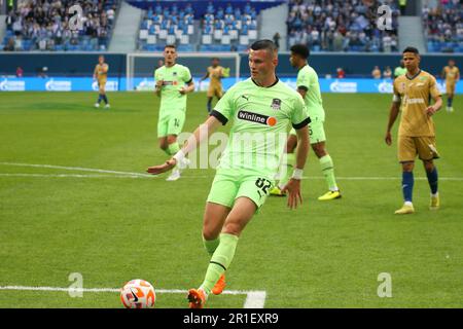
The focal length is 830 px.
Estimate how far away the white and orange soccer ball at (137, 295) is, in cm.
705.1
